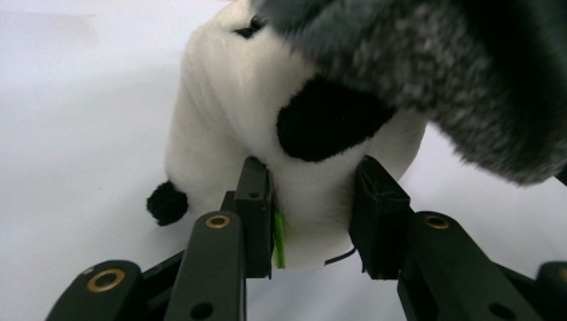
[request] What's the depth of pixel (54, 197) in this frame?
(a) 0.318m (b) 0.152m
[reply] (b)
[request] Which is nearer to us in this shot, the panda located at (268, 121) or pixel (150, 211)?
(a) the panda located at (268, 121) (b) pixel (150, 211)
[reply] (a)
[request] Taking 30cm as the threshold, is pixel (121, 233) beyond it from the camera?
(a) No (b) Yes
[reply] (a)
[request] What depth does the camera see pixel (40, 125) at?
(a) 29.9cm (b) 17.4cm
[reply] (b)
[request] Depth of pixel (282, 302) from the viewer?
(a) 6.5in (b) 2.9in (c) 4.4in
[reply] (a)
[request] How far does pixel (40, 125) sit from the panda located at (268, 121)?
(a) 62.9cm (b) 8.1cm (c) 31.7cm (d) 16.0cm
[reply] (d)
